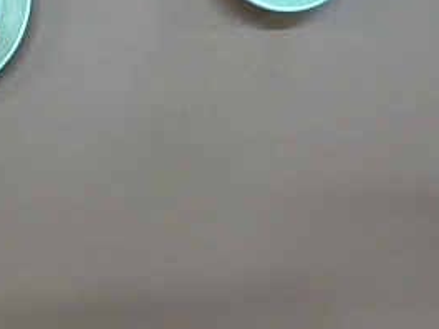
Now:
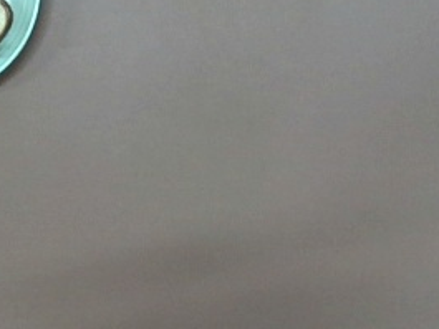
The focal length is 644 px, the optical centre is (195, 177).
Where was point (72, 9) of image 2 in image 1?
[54, 40]
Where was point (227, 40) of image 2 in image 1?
[196, 94]
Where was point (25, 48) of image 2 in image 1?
[3, 69]
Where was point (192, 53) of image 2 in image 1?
[162, 101]
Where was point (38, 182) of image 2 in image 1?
out of view
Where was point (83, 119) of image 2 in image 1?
[47, 146]
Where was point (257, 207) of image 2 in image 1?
[201, 255]
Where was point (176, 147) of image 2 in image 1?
[132, 187]
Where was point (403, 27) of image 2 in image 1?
[357, 108]
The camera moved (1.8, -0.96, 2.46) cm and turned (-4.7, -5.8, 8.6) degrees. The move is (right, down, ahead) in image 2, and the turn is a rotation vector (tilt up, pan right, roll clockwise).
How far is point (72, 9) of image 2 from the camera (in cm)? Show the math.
In image 1: (54, 40)
Lens distortion: small
Corrected for the turn = (54, 40) rotated by (4.7, 5.8, -8.6) degrees = (96, 5)
Parallax in x = 96 - 72 = 24 px
Pixels from centre = 96 - 195 = -99 px
Depth = (focal length · move right - pixels from centre · move ahead) / parallax = (644 · 1.8 - (-99) · 2.46) / 24 = (1159.2 - (-243.54)) / 24 = 1402.74 / 24 = 58.4 cm
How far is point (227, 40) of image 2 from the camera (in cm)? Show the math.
In image 1: (196, 94)
Lens distortion: small
Corrected for the turn = (196, 94) rotated by (4.7, 5.8, -8.6) degrees = (245, 35)
Parallax in x = 245 - 227 = 18 px
Pixels from centre = 245 - 195 = 50 px
Depth = (focal length · move right - pixels from centre · move ahead) / parallax = (644 · 1.8 - 50 · 2.46) / 18 = (1159.2 - 123) / 18 = 1036.2 / 18 = 57.6 cm
